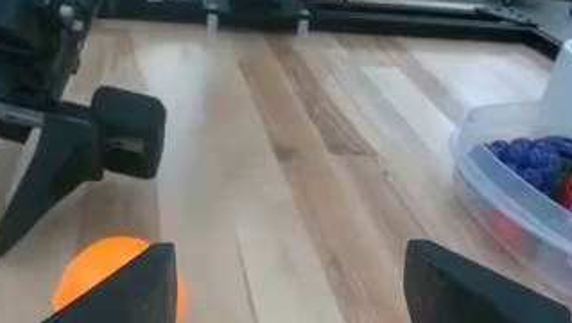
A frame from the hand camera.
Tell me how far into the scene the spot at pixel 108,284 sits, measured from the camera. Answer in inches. 3.3in.
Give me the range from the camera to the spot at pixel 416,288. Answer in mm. 102mm.
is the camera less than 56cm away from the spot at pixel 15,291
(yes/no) Yes.
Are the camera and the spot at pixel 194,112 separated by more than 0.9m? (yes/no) No.
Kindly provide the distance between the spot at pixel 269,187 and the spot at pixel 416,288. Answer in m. 0.284m.
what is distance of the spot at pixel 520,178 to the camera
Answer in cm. 33.2cm.
